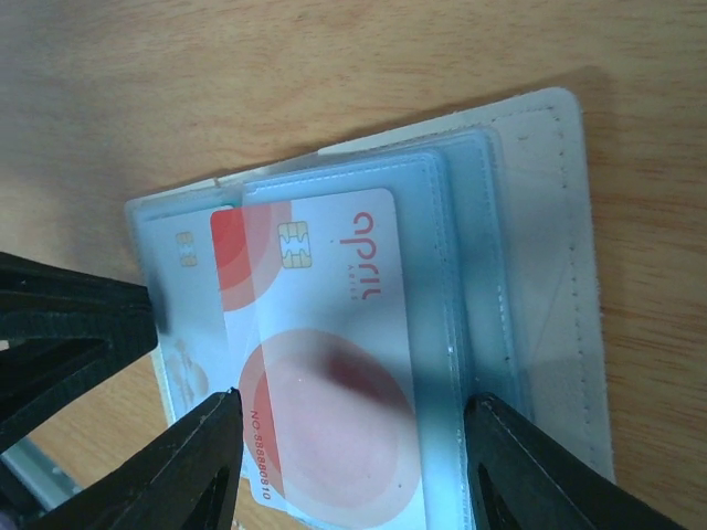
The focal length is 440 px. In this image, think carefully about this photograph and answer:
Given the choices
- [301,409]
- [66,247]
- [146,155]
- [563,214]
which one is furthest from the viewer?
[66,247]

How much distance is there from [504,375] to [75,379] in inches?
5.09

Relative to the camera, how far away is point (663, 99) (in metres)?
0.073

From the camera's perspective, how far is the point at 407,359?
94 mm

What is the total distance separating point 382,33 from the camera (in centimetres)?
9.9

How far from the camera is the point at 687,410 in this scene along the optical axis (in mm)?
79

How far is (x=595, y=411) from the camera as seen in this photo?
3.42 inches

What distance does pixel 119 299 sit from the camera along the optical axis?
0.497ft

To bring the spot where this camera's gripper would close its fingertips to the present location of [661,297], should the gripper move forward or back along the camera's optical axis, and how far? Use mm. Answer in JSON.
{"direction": "back", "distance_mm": 17}

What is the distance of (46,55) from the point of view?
188mm

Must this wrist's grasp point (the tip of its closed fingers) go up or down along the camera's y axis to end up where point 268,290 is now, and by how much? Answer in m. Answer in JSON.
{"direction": "up", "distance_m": 0.026}

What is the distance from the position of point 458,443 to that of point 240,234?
7.3 centimetres

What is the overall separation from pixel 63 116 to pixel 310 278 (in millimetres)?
160

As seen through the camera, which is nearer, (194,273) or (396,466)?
(396,466)

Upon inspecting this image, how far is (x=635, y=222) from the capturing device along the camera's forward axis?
0.258 feet

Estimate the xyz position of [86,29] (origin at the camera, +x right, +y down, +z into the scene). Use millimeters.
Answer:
(-103, -91, 167)

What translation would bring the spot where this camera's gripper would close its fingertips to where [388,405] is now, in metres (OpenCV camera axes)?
(0.008, -0.001, 0.003)

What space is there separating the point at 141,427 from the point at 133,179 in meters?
0.115

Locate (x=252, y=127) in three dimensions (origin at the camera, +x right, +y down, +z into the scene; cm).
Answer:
(-2.9, -4.0, 12.8)

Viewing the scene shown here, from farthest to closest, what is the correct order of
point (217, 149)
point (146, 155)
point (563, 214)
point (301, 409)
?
point (146, 155) → point (217, 149) → point (301, 409) → point (563, 214)

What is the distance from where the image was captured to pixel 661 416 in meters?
0.082

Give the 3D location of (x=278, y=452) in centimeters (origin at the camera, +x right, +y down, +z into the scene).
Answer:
(-1.9, 5.2, 11.7)

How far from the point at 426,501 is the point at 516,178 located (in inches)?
2.90

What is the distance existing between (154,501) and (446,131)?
3.34 inches

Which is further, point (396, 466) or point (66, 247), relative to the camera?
point (66, 247)

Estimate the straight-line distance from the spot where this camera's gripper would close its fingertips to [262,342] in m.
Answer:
0.034
